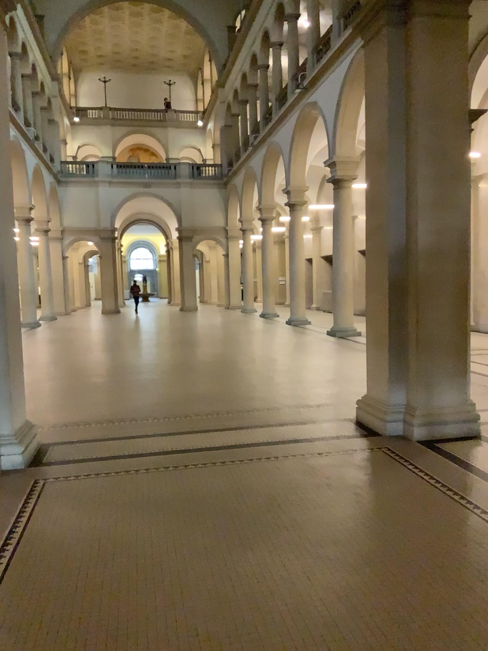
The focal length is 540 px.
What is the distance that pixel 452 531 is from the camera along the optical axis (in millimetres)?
3256

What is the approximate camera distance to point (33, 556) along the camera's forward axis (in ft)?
10.1

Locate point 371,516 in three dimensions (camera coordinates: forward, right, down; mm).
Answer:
(3488, 826, 1276)

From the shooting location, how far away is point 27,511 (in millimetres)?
3654

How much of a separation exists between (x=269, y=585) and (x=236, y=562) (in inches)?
11.3

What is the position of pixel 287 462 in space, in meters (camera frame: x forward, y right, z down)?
(4.55, 0.37, 1.22)

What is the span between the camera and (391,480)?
13.4 feet

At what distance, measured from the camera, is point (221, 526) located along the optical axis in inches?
134

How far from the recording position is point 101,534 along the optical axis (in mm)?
3336

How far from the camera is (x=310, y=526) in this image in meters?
3.37

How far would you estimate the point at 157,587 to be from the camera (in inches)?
108

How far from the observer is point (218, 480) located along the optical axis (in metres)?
4.20

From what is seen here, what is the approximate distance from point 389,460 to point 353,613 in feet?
7.09

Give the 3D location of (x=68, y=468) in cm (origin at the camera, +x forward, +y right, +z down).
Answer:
(446, -144, 123)
